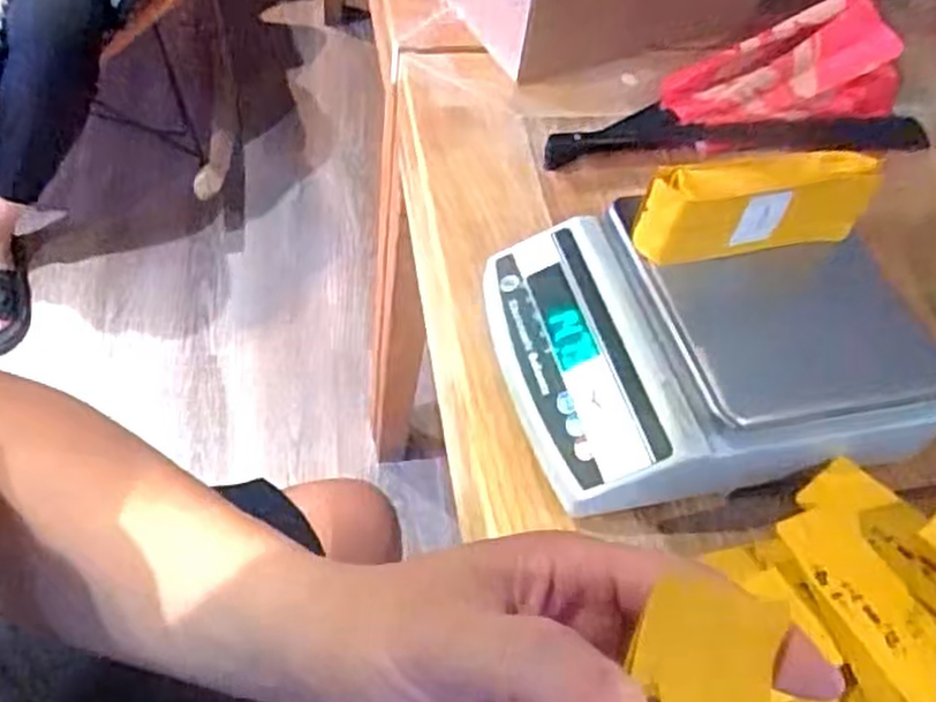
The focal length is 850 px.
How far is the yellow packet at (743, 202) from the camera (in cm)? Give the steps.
Endpoints: (635, 218), (877, 186)
True size ≈ 14.8 cm
Apparent size = √((877 − 635)² + (218 − 186)²) = 244 px
Distance = focal length × true size / apparent size = 850 × 14.8 / 244 = 51.6 cm
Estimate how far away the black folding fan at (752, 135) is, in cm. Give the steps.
Endpoints: (546, 140), (919, 121)
True size ≈ 30.5 cm
Apparent size = √((919 − 546)² + (140 − 121)²) = 373 px
Distance = focal length × true size / apparent size = 850 × 30.5 / 373 = 69.5 cm
